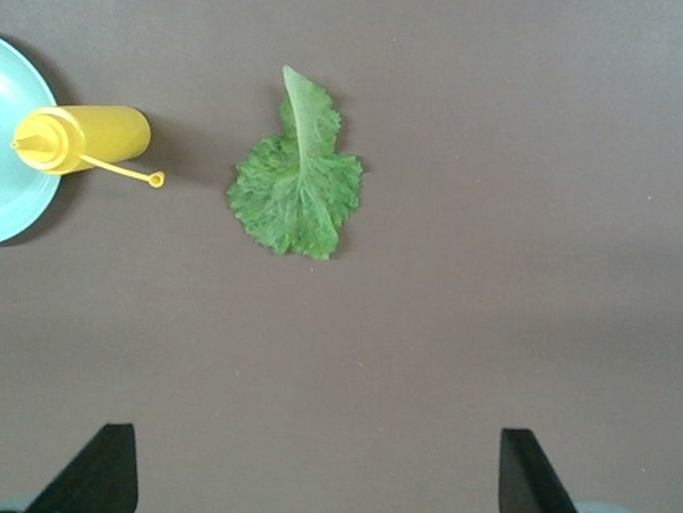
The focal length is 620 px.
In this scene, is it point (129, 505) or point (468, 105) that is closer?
point (129, 505)

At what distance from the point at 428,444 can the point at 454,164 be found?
0.283 meters

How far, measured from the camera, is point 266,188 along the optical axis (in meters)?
0.566

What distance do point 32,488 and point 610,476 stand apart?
59.2 centimetres

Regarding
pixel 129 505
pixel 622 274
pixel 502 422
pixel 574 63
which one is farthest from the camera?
pixel 502 422

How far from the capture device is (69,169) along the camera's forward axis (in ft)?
1.435

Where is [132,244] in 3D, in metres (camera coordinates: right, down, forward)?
(-0.197, -0.012, 0.594)

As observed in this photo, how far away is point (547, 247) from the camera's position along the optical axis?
0.577 meters

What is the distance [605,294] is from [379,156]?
253mm

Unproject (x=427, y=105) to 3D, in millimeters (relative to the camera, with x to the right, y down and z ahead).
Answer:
(78, -137, 550)

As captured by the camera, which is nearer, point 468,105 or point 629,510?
point 468,105

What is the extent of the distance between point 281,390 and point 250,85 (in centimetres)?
29.5

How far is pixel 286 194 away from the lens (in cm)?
56.3

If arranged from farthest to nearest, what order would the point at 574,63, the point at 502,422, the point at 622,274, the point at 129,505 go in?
1. the point at 502,422
2. the point at 622,274
3. the point at 574,63
4. the point at 129,505

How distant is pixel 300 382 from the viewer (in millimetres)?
621

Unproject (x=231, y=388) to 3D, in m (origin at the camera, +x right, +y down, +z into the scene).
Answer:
(-0.108, 0.130, 0.627)

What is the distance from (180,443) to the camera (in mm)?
644

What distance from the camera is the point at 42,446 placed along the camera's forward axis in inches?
25.63

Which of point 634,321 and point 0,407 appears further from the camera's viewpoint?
point 0,407

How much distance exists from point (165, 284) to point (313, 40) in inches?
10.53

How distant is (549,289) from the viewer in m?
0.587

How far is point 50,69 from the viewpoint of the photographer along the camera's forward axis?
0.556 metres

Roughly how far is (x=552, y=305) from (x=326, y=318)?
21.7cm
